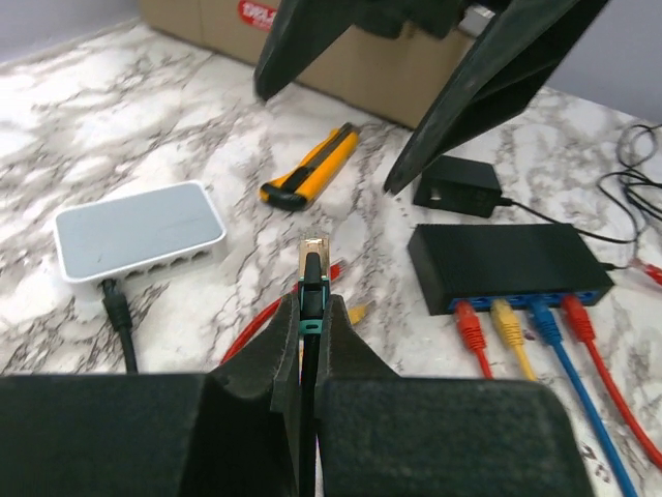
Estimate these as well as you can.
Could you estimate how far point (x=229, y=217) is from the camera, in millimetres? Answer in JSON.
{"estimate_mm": 325}
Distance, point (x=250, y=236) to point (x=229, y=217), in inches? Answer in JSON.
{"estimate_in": 1.0}
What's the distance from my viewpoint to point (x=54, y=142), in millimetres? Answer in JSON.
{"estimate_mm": 358}
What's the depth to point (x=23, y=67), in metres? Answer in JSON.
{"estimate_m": 0.431}
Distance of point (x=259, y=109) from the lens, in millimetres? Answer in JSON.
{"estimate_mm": 438}
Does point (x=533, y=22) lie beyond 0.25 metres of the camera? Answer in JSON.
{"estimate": false}
